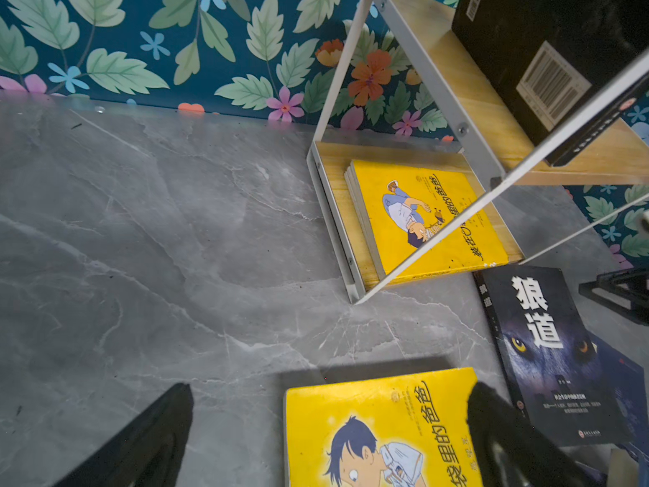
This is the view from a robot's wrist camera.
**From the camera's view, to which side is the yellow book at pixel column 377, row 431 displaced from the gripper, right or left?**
right

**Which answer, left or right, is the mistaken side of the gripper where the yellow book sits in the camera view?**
left

